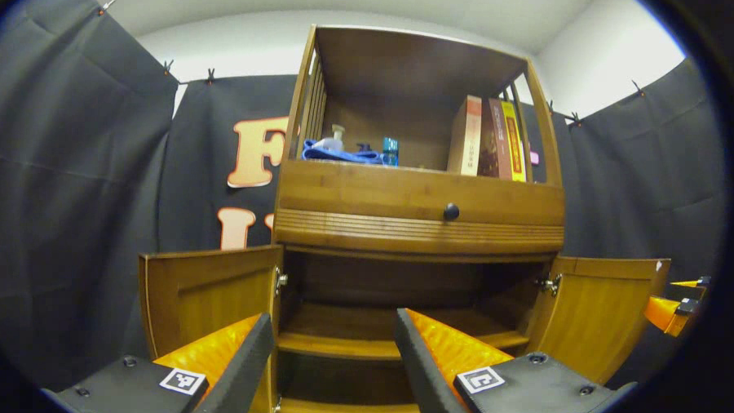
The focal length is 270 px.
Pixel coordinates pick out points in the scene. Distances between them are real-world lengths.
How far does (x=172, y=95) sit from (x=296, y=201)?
1173 millimetres

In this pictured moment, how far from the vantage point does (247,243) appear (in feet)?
2.918

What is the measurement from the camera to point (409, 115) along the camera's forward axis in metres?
0.852

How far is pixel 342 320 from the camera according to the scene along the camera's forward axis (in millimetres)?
608

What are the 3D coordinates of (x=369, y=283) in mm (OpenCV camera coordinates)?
(11, 266, 764)

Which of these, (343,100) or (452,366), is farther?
(343,100)

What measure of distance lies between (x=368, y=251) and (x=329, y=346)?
0.246m

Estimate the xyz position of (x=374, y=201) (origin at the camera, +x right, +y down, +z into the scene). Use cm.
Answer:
(1.3, -0.9, 41.5)

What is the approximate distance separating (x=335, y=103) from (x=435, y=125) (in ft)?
1.181

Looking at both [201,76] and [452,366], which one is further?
[201,76]

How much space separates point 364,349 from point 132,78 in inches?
52.29

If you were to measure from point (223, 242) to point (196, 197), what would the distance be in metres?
0.264

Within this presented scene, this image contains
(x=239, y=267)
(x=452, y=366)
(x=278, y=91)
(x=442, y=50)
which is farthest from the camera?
(x=278, y=91)

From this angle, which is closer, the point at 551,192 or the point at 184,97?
the point at 551,192

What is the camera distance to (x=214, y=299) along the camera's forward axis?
22.1 centimetres

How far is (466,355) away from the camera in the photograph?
0.093m

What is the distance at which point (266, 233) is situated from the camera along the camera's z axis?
0.896m

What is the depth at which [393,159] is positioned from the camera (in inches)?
25.77

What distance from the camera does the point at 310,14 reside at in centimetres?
127.0

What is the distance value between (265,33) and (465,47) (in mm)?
1285

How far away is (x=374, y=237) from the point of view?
405 mm

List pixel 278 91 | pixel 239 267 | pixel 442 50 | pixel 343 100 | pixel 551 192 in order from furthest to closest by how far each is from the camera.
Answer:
pixel 278 91 > pixel 343 100 > pixel 442 50 > pixel 551 192 > pixel 239 267

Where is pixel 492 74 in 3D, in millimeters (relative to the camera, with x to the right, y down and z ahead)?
(407, -451, 648)
